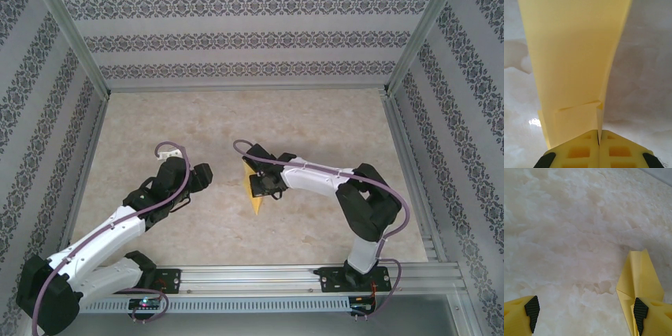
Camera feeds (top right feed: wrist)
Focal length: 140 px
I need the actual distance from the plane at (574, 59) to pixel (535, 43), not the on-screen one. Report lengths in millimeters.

37 mm

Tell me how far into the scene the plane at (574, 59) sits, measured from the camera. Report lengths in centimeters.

11.6 cm

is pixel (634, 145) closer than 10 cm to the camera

yes

